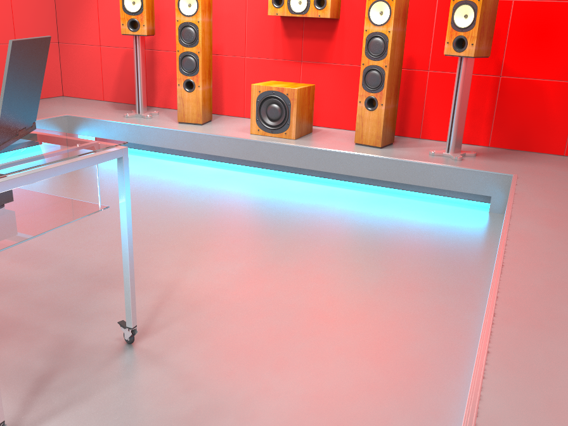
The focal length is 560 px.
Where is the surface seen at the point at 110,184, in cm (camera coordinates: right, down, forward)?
(-112, -18, 364)

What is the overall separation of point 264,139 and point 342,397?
8.47ft

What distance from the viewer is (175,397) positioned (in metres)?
1.63

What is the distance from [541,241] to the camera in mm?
2273

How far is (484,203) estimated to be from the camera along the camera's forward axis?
11.8ft

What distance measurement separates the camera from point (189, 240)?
9.15 feet

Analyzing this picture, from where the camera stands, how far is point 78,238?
108 inches

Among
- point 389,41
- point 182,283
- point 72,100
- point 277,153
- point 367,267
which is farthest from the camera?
point 72,100

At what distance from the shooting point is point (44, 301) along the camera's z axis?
2144mm

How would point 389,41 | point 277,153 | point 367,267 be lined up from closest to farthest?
point 367,267
point 389,41
point 277,153

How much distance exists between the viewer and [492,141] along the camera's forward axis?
4.06m

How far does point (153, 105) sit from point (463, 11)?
9.42 ft

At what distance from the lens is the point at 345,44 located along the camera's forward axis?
429 centimetres

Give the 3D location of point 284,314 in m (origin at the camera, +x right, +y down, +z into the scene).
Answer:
(0.00, 0.38, 2.13)

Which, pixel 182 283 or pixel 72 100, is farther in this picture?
pixel 72 100

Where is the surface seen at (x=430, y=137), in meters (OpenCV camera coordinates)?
(1.10, -0.57, 4.23)

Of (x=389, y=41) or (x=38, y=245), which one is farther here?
(x=389, y=41)

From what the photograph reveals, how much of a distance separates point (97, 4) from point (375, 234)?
11.9ft

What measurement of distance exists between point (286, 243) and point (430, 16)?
87.1 inches

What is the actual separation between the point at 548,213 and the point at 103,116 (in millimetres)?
3428

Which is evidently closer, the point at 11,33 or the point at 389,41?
the point at 389,41

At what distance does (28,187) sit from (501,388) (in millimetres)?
3087

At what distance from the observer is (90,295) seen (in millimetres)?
2203
